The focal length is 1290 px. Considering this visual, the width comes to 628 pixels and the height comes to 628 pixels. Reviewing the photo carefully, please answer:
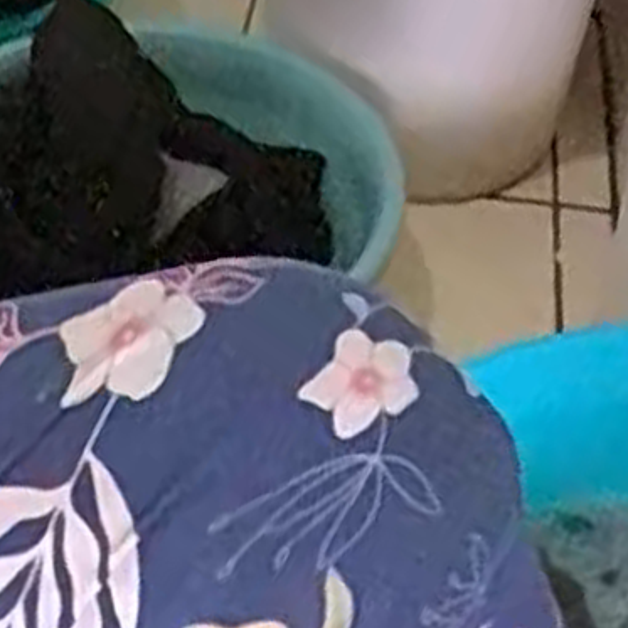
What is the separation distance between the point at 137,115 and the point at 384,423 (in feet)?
2.385

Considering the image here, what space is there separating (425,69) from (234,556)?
2.806 feet

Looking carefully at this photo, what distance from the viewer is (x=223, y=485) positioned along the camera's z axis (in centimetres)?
30.7

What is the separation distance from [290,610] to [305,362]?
6.0cm

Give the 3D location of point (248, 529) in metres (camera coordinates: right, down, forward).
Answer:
(-0.016, 0.051, 0.307)

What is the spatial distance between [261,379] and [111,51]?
28.68 inches

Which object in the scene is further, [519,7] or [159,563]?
[519,7]

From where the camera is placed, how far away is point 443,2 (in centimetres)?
102.6

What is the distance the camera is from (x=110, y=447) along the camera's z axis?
31.4 cm

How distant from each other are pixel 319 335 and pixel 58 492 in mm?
75

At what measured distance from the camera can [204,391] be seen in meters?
0.318

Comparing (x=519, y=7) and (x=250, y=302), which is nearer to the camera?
(x=250, y=302)

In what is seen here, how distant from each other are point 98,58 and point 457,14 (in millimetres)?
285

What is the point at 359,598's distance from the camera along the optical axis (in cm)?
31.6

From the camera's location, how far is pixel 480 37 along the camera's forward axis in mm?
1026

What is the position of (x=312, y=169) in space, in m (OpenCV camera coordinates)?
(-0.002, -0.116, 1.034)

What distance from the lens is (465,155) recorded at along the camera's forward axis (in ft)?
3.821

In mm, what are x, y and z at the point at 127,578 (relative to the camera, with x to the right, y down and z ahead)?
(-45, 63, 309)

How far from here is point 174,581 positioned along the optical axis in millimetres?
311

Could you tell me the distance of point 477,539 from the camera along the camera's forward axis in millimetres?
339
